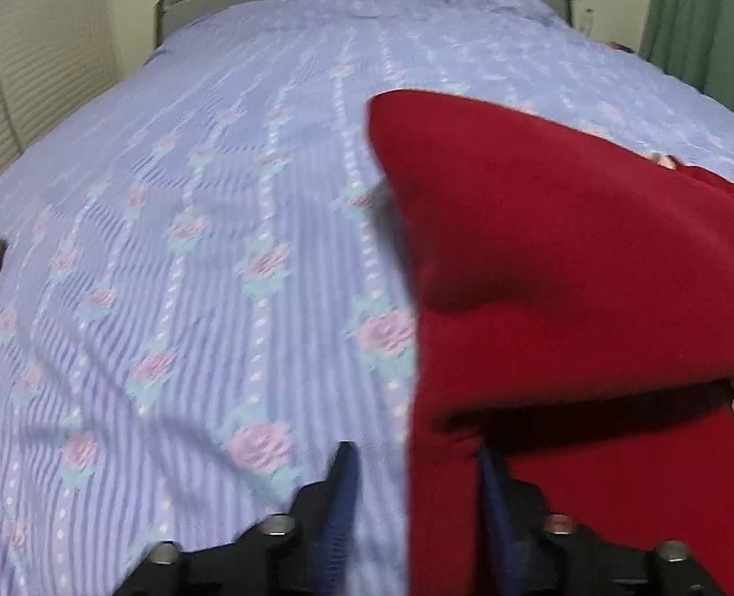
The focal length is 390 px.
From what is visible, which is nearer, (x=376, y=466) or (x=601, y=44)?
(x=376, y=466)

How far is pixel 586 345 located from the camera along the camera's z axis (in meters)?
0.096

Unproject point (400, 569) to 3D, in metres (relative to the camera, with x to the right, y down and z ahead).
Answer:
(0.008, 0.080, 0.095)

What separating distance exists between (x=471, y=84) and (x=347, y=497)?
0.359m

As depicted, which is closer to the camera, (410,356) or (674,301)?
(674,301)

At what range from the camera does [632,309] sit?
9.6 centimetres

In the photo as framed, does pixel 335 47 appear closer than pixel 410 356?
No

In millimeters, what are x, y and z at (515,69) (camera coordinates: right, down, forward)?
(161, -276, 378)

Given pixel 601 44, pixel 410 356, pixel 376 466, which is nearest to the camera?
pixel 376 466

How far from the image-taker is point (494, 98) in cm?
29.6

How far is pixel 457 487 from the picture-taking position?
100mm

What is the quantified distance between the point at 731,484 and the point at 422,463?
0.411ft

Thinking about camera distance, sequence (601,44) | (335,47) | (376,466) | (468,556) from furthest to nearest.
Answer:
(601,44) > (335,47) > (376,466) > (468,556)

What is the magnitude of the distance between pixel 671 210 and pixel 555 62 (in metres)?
0.461

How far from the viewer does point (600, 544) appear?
2.27 inches

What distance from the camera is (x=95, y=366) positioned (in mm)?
151

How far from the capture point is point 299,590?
5.9 centimetres

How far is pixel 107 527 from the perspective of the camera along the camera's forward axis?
107mm

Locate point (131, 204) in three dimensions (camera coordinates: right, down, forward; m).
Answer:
(-0.160, -0.068, 0.225)

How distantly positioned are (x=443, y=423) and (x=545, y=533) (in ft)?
0.151

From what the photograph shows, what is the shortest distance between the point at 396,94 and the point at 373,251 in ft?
0.249

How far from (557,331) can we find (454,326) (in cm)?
3.2

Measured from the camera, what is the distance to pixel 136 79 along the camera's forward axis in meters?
0.710
